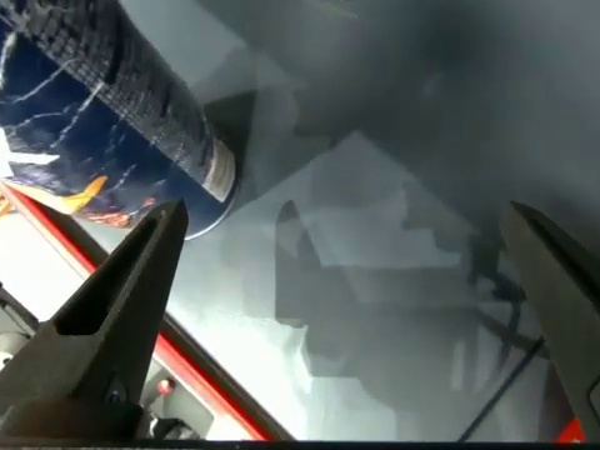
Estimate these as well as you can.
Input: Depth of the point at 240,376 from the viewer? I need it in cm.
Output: 20.8
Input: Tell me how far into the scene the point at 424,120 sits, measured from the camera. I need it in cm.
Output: 22.7
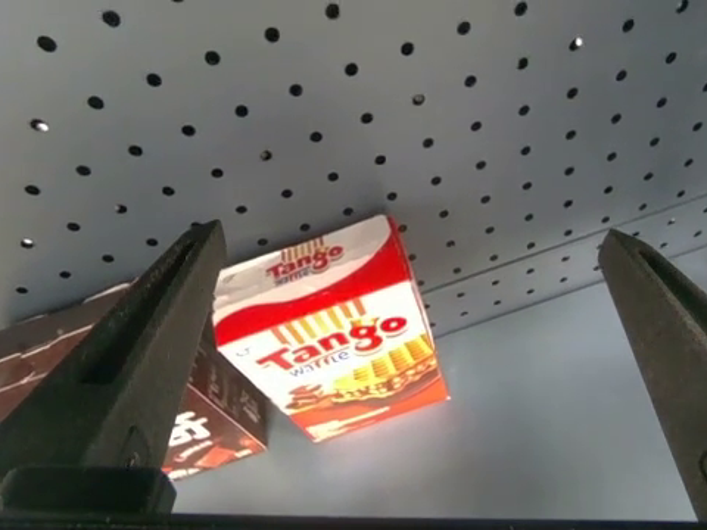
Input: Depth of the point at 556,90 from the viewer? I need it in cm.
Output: 22.8
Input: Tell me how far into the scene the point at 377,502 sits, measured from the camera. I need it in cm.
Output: 29.4
